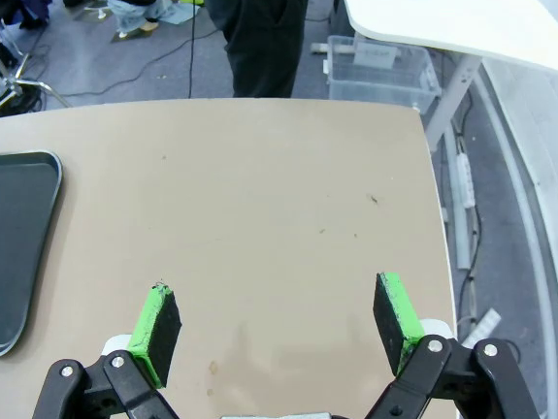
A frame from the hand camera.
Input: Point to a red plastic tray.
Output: no red plastic tray in this image
